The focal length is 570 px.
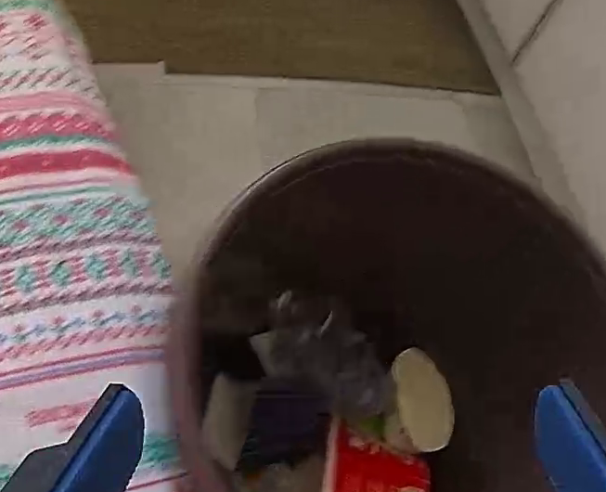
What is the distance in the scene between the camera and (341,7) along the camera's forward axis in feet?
2.724

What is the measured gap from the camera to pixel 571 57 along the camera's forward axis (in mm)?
606

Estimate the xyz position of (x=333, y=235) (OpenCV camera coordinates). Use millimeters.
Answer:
(19, -7, 354)

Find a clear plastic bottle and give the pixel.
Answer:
(328, 343)

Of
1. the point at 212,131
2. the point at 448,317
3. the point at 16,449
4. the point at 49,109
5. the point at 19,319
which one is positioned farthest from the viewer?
the point at 212,131

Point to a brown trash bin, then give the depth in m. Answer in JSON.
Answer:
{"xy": [564, 222], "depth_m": 0.316}

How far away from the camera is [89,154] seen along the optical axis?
1.006 ft

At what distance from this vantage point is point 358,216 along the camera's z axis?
346 millimetres

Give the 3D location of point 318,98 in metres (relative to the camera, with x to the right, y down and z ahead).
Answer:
(0.019, -0.190, 0.726)

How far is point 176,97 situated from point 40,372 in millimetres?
500

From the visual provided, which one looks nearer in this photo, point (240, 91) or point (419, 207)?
point (419, 207)

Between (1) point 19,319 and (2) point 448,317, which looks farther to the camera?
(2) point 448,317

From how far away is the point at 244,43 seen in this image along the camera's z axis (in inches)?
29.28

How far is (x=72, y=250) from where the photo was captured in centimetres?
27.3

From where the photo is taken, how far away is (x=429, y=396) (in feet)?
1.539

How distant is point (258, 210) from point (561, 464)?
0.208 metres

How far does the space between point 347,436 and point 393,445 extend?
4.4 centimetres

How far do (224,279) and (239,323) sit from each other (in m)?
0.113

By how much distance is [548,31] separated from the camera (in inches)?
25.18
